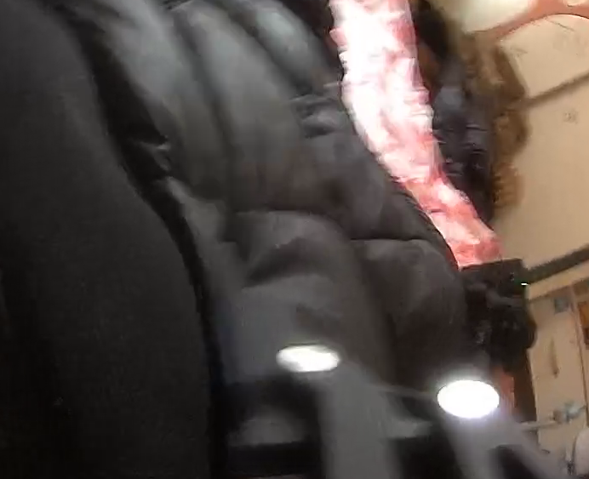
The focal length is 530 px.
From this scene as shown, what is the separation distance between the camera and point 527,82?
1.763 meters

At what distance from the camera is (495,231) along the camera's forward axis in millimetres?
1783

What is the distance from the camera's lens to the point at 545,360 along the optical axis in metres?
1.728

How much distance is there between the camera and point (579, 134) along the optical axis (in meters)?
1.674

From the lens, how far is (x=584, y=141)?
65.52 inches

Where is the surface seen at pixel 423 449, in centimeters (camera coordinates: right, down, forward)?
(2.4, 3.7, 8.5)

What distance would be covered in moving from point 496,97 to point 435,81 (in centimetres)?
26.8

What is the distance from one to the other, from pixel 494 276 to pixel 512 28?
154.6 centimetres

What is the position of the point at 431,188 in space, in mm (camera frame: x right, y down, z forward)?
(277, -92, 1037)

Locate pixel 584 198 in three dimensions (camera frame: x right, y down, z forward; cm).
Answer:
(102.7, -8.8, 165.3)

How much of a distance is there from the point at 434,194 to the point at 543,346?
1061mm

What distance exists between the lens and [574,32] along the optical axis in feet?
5.509

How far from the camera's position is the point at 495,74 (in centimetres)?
155.6

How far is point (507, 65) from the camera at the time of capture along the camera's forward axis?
5.512 feet

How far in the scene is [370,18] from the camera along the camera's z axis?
1.180m
